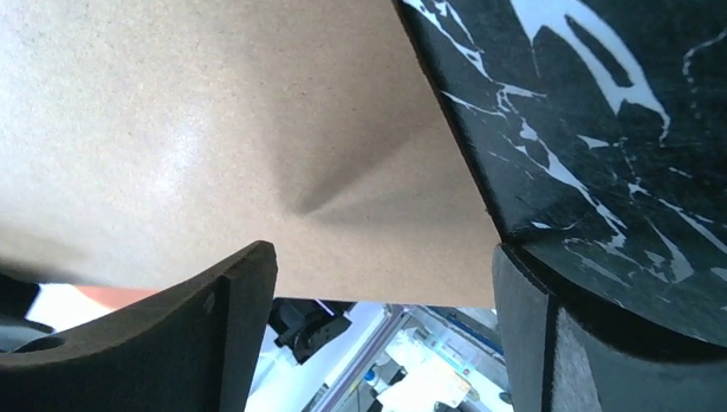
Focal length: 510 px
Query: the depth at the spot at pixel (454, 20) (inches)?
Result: I'd say 2.9 inches.
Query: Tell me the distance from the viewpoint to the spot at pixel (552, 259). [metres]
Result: Around 0.130 metres.
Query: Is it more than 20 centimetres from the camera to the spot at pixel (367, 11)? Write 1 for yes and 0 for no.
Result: 0
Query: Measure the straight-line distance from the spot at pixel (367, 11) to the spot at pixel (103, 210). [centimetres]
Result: It's about 18.4 centimetres.
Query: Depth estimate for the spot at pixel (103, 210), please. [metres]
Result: The depth is 0.228 metres.
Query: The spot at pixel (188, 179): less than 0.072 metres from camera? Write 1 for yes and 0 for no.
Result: 0
